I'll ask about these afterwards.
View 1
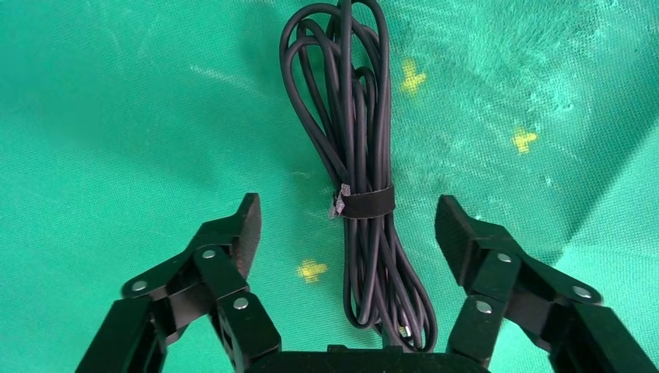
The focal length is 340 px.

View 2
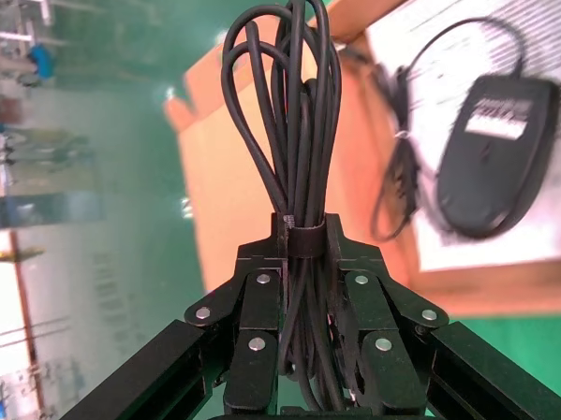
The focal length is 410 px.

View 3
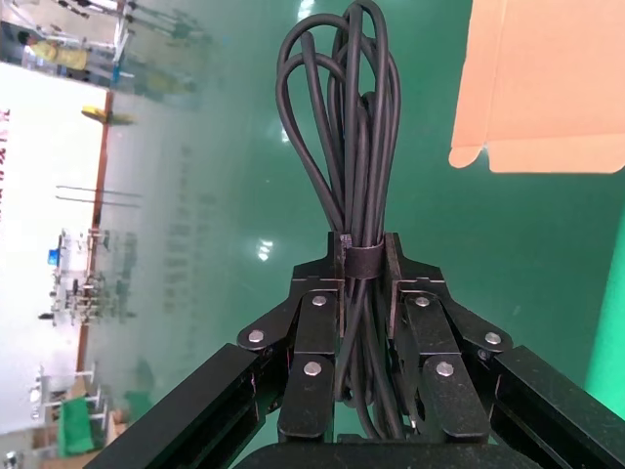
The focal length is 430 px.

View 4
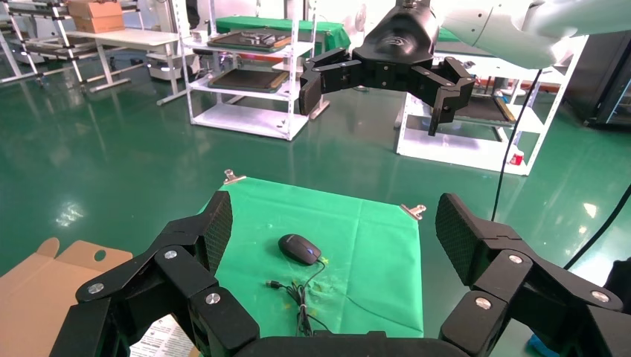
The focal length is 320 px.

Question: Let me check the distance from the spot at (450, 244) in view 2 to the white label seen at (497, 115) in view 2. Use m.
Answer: 0.098m.

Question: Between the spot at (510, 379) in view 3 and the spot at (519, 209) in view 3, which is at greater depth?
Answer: The spot at (519, 209) in view 3.

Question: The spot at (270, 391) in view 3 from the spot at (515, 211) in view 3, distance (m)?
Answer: 0.478m.

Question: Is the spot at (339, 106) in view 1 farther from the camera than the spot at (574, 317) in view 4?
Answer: Yes.

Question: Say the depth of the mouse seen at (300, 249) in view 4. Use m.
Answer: 0.683m.

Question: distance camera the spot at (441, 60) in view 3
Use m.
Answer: 0.603m.

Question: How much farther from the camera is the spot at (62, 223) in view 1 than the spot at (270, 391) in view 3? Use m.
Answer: 0.085m.

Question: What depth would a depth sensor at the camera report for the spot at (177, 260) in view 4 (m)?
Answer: 0.101m.

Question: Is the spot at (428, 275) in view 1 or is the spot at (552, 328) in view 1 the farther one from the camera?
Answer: The spot at (428, 275) in view 1.

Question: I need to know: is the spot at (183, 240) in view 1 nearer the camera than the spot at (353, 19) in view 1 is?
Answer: No.

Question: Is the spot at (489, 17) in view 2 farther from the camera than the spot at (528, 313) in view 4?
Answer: Yes.

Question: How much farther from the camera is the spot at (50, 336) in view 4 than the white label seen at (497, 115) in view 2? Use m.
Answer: 0.305m.

